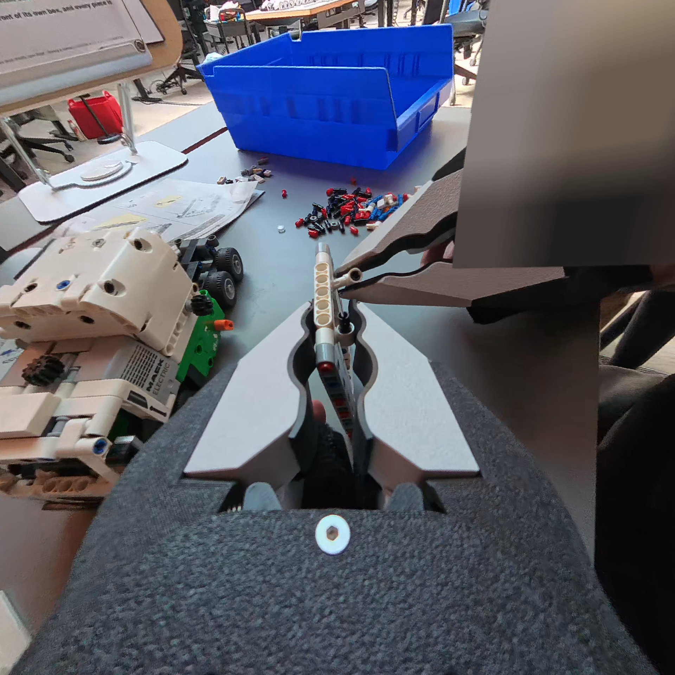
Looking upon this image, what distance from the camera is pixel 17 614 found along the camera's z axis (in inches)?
5.46

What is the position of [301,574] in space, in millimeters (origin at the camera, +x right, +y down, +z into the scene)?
(-6, 38, 45)

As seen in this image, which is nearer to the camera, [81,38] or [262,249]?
[262,249]

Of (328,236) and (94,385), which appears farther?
(328,236)

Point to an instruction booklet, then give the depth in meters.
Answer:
(175, 208), 0.359 meters

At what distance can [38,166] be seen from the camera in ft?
8.541

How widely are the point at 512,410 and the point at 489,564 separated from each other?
5.91 inches

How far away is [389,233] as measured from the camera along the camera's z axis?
137 mm

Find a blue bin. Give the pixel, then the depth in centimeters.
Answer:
[328, 102], 33.3 centimeters

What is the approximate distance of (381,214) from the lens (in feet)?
0.993

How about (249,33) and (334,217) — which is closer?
(334,217)

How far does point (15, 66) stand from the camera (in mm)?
289

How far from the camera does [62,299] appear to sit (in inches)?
4.84

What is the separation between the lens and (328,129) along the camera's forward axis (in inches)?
14.17

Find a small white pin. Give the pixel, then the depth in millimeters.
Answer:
(351,274), 144 millimeters

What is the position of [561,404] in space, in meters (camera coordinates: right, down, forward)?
(0.135, 0.041, 0.171)

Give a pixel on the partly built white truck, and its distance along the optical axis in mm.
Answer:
[98, 292], 125 mm

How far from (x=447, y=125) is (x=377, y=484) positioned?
516 millimetres

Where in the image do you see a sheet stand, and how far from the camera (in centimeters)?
(102,171), 43.3 centimeters

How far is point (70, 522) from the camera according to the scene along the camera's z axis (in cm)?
16.0

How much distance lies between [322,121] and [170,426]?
1.338 feet

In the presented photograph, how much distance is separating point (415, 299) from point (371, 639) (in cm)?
12.2
